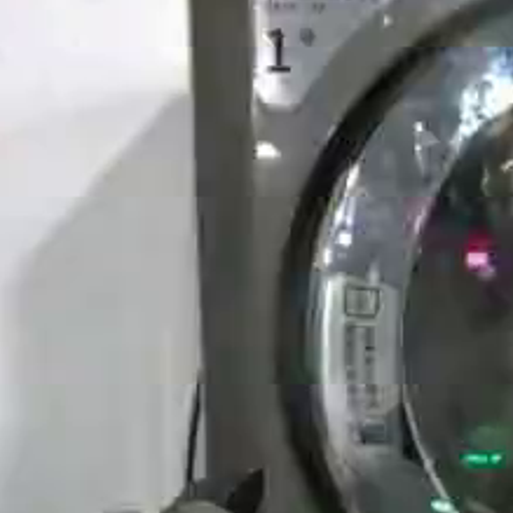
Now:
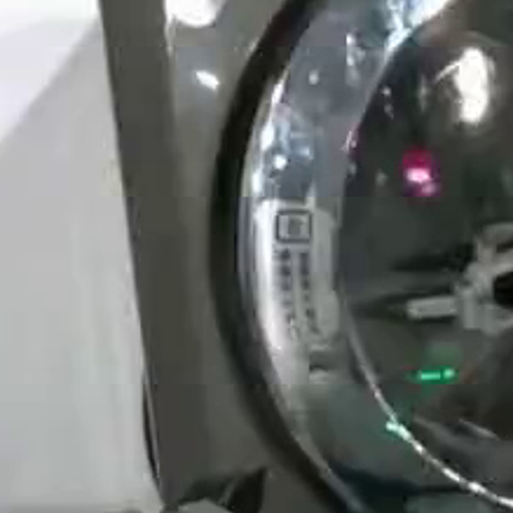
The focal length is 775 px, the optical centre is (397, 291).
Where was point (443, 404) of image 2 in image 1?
[492, 487]
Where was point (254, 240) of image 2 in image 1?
[321, 313]
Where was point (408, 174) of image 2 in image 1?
[469, 258]
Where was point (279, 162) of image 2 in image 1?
[349, 240]
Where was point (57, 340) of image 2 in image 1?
[109, 399]
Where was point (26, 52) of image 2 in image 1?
[108, 123]
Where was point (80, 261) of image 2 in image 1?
[139, 322]
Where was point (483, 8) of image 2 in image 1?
out of view
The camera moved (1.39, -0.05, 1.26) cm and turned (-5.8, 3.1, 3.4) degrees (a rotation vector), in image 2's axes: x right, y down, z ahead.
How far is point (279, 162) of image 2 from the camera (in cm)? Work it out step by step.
Same point in image 1: (349, 240)
Lens distortion: small
Without the rotation = (349, 240) rotated by (5.8, -3.1, -3.4) degrees = (301, 164)
Disparity in x = 301 − 279 = 22 px
Pixels from centre = 301 − 397 = -96 px
Depth = (focal length × move right − pixels from centre × move ahead) / disparity = (775 × 1.39 − (-96) × 1.26) / 22 = (1077.25 − (-120.96)) / 22 = 1198.21 / 22 = 54.5 cm
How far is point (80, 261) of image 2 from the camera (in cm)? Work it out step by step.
Same point in image 1: (139, 322)
Lens distortion: small
Without the rotation = (139, 322) rotated by (5.8, -3.1, -3.4) degrees = (92, 260)
Disparity in x = 92 − 80 = 12 px
Pixels from centre = 92 − 397 = -305 px
Depth = (focal length × move right − pixels from centre × move ahead) / disparity = (775 × 1.39 − (-305) × 1.26) / 12 = (1077.25 − (-384.3)) / 12 = 1461.55 / 12 = 121.8 cm
